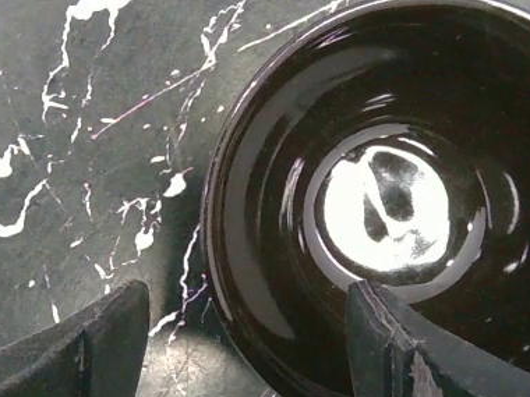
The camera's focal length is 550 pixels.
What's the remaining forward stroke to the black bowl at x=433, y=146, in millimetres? 48 millimetres
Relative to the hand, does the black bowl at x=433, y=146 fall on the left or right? right
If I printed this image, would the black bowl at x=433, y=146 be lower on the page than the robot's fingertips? no
